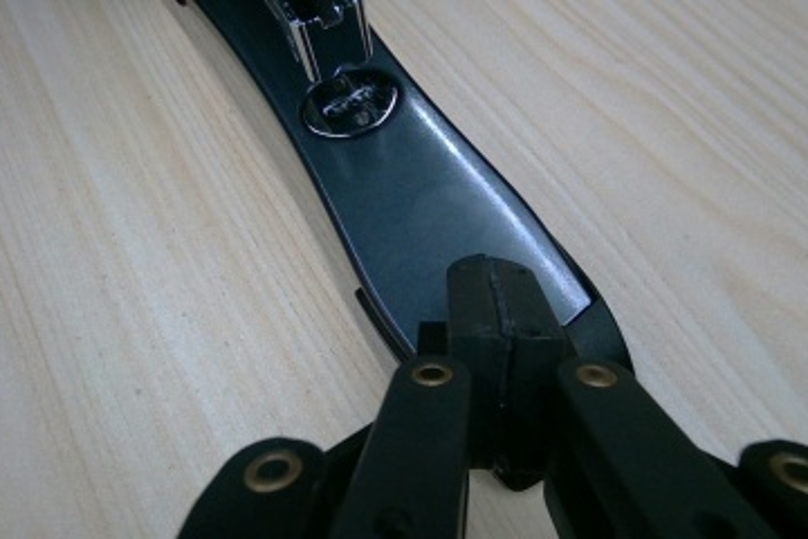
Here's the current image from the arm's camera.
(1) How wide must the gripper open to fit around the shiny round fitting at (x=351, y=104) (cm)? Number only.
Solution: 2.8
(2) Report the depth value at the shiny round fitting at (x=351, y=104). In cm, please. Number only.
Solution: 13.6
